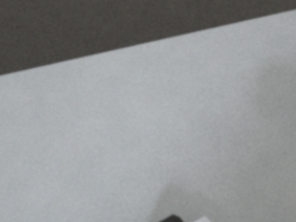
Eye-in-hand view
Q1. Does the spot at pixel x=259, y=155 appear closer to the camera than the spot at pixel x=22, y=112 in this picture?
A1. yes

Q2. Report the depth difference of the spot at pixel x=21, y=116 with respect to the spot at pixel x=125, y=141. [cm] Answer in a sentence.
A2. My estimate is 3.5 centimetres.

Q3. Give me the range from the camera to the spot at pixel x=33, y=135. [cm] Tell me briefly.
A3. 24.3 centimetres, roughly.

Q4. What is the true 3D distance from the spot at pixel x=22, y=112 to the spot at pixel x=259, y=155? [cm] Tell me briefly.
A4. About 21.8 centimetres apart.

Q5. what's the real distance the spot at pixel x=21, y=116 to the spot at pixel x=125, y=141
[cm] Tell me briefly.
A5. approx 10.7 centimetres

